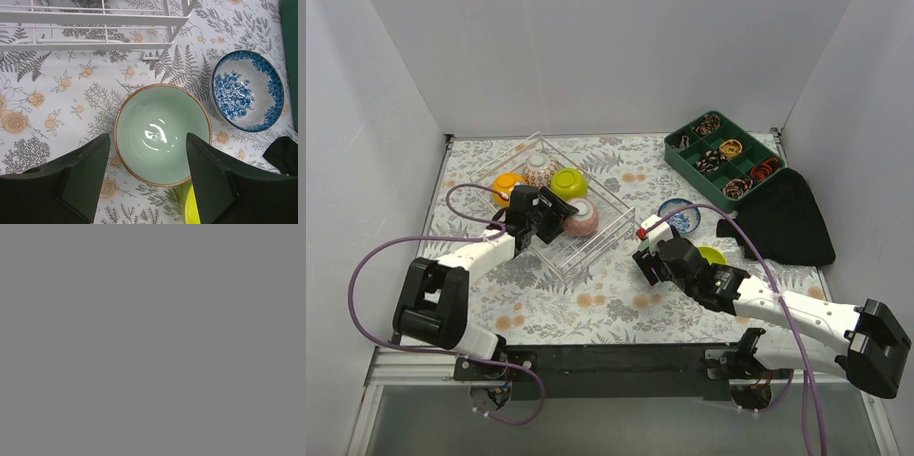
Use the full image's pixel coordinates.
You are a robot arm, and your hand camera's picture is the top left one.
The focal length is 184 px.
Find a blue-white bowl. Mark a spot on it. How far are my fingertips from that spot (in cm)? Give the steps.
Where the fingertips would meet: at (147, 137), depth ≈ 14.9 cm
Blue-white bowl: at (247, 91), depth ≈ 30.3 cm
Ahead = object depth - fingertip depth = 30.3 - 14.9 = 15.4 cm
Right of the fingertips ≈ 16.4 cm
Down from the fingertips ≈ -5.7 cm
Straight-line distance = sqrt(ahead^2 + right^2 + down^2) = sqrt(15.4^2 + 16.4^2 + (-5.7)^2) = 23.2 cm
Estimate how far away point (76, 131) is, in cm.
25.1
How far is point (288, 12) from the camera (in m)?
0.34
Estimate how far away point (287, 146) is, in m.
0.31
